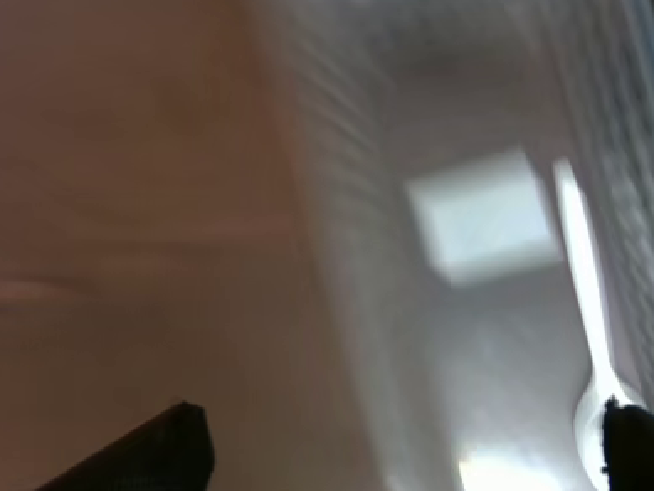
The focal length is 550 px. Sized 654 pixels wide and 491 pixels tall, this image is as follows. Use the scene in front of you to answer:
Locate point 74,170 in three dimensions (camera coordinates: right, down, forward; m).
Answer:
(-0.137, -0.041, 0.319)

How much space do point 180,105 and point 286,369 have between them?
0.15 meters

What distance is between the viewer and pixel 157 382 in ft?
1.02

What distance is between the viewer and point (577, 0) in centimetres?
25.3

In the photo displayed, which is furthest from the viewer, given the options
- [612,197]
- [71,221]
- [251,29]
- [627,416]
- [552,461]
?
[71,221]

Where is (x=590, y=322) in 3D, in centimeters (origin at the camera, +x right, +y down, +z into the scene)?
(13.1, 3.8, 25.7)

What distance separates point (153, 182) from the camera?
0.31 m

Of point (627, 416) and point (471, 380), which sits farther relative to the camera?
point (471, 380)

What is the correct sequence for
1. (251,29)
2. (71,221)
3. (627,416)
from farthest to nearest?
(71,221), (251,29), (627,416)

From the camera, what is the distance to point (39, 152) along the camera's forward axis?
0.32 metres

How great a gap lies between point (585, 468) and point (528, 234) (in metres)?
0.12

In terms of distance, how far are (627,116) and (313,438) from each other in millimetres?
218

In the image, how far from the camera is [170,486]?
0.284ft

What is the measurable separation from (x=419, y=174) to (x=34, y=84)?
0.22 meters

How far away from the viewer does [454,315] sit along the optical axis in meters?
0.27

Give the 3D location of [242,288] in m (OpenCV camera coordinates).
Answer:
(-0.043, 0.023, 0.299)

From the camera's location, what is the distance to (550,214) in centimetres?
26.0

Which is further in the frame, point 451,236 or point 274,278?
point 274,278

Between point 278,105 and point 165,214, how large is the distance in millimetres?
85

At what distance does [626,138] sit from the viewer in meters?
0.21

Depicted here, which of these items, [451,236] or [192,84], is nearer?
[451,236]

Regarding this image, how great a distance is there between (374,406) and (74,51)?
9.90 inches

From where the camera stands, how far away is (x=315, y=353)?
29.1 centimetres
